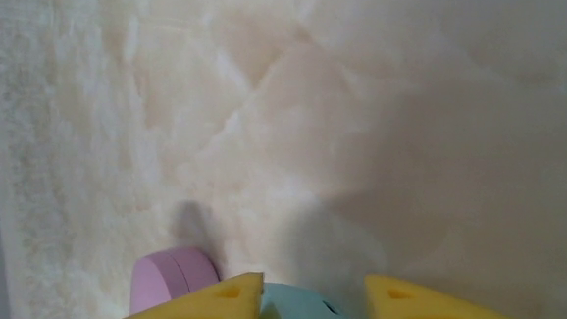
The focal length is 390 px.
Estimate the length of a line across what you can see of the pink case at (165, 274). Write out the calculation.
Actual span ≈ 3.7 cm
Edge pixels: (131, 288), (208, 259)
Span in pixels = sqrt((208 - 131)^2 + (288 - 259)^2) = 82 px
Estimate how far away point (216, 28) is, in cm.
15.3
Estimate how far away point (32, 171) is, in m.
0.385
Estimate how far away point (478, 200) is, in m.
0.089
